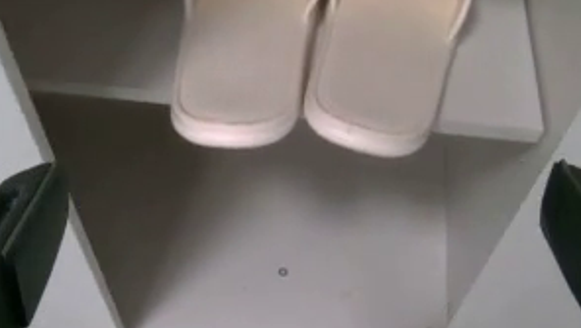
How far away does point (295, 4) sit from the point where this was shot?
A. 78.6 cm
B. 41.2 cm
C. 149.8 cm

B.

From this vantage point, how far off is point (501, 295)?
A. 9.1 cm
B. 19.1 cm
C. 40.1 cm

C.

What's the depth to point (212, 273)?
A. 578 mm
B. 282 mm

A.

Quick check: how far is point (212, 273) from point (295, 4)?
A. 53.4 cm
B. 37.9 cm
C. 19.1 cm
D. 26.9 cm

D.

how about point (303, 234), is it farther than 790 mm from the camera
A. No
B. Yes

A.

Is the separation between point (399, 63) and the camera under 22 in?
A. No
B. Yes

B.

